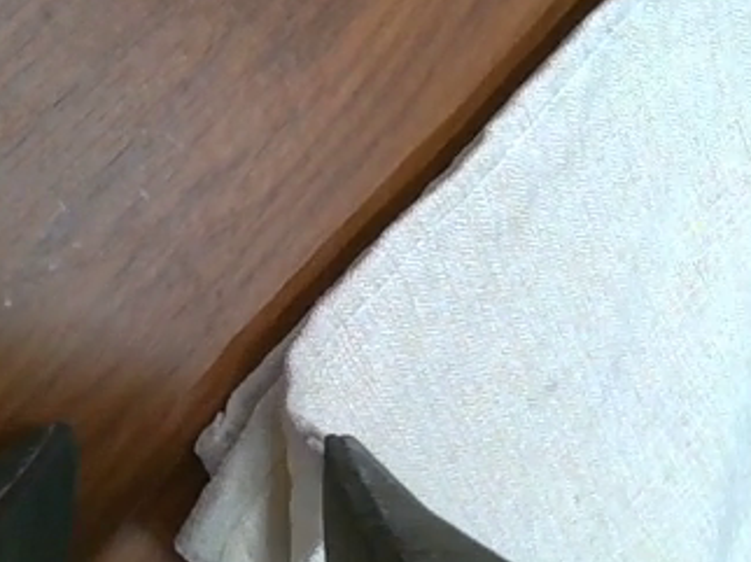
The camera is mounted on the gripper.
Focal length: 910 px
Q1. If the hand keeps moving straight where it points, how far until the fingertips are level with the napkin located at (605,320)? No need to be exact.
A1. 0.07 m.

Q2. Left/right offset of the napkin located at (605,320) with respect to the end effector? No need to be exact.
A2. About 0.10 m right, I think.

